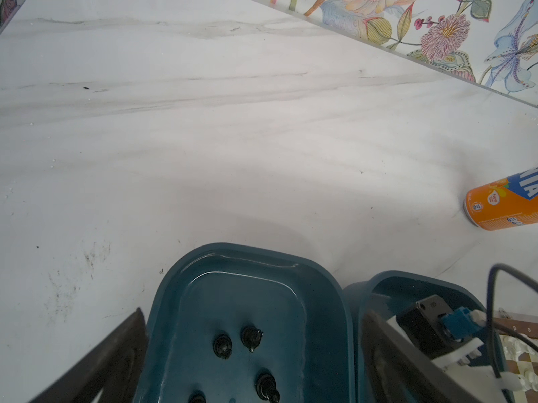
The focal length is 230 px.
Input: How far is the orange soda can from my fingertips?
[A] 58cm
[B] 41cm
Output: [B]
